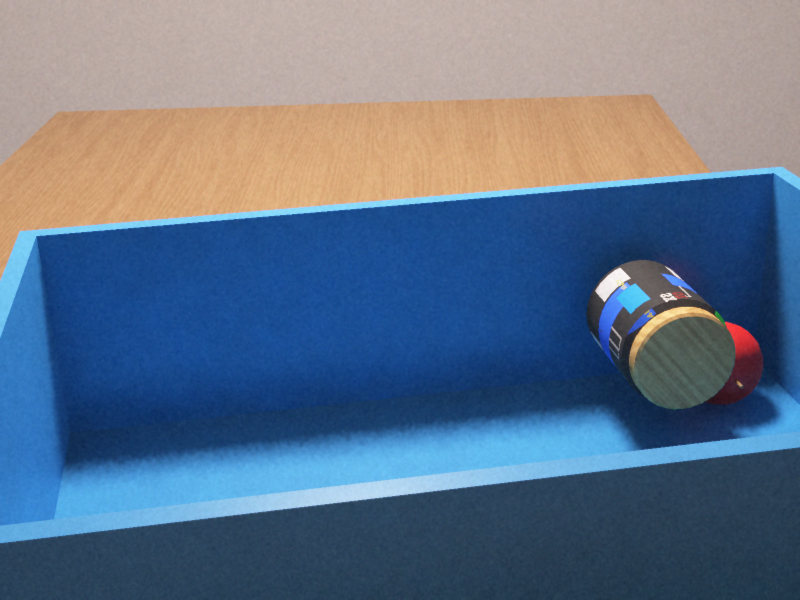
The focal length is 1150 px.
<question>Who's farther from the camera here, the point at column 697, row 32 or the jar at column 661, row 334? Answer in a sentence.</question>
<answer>The point at column 697, row 32 is the farther one.</answer>
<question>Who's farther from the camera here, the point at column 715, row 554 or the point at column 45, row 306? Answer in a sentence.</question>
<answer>The point at column 45, row 306 is the farther one.</answer>
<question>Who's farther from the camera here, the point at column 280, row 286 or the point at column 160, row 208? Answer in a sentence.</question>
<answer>The point at column 160, row 208 is the farther one.</answer>
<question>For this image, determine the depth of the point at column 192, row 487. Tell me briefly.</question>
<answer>Roughly 83.1 centimetres.</answer>
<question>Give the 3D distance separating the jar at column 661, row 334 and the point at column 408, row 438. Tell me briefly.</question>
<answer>Somewhere around 21.1 centimetres.</answer>
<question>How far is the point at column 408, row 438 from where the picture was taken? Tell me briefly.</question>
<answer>Roughly 88.4 centimetres from the viewpoint.</answer>
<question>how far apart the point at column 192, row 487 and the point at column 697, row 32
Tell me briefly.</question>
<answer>Best guess: 280.5 centimetres.</answer>
